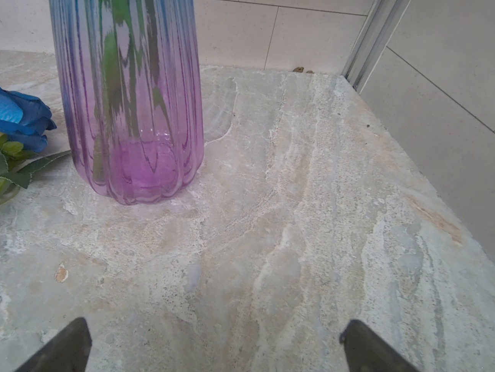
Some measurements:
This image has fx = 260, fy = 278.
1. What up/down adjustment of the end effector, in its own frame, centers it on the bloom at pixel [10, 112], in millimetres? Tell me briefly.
Move the gripper 42 millimetres up.
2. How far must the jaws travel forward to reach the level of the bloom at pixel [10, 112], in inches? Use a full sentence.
Measured along the approach axis, the fingertips are short of the bloom at pixel [10, 112] by 5 inches.
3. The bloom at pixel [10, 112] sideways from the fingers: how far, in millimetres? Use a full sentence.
Measured sideways from the fingers, the position of the bloom at pixel [10, 112] is 162 millimetres left.
